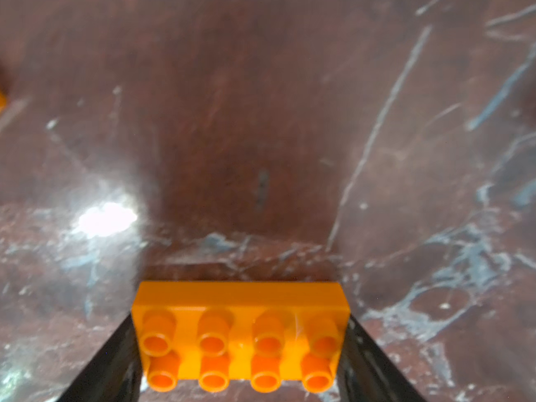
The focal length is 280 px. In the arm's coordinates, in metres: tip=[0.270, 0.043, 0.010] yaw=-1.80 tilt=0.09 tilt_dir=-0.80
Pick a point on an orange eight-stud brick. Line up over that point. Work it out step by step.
Orange eight-stud brick: pixel (241, 344)
Spot straight below the gripper: (239, 324)
Error right in the picture ≈ 0.000 m
Error up in the picture ≈ 0.004 m
Picture right, in the arm's axes = (cos(yaw), sin(yaw)) = (cos(-1.80), sin(-1.80)) = (-0.227, -0.974)
Picture up, in the arm's axes = (-sin(yaw), cos(yaw)) = (0.974, -0.227)
Move = error right * picture right + error up * picture up = 0.000 * (-0.227, -0.974) + 0.004 * (0.974, -0.227) = (0.004, -0.001) m
Target = tip + move = (0.270, 0.043) + (0.004, -0.001) = (0.274, 0.042) m
Length of the move = sqrt(0.004^2 + (-0.001)^2) = 0.004 m
Lined up already (within 0.02 m)? 0.004 < 0.02, so yes
